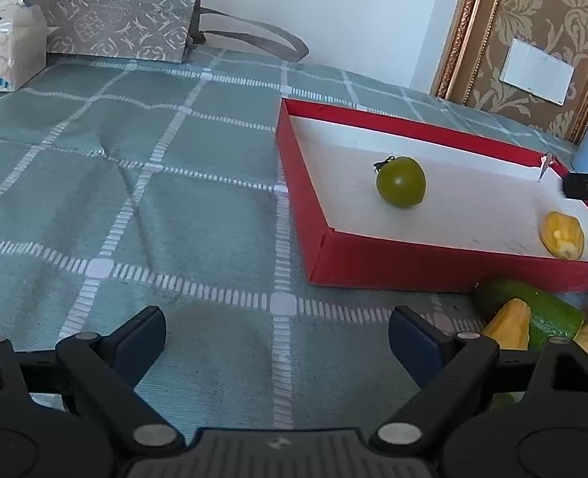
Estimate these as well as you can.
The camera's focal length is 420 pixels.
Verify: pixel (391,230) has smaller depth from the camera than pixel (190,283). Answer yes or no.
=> no
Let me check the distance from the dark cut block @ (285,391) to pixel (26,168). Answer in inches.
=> no dark cut block in view
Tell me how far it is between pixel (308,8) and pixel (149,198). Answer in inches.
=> 24.1 inches
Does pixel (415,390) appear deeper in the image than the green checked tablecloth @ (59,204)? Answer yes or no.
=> no
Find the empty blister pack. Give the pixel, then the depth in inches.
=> not in this picture
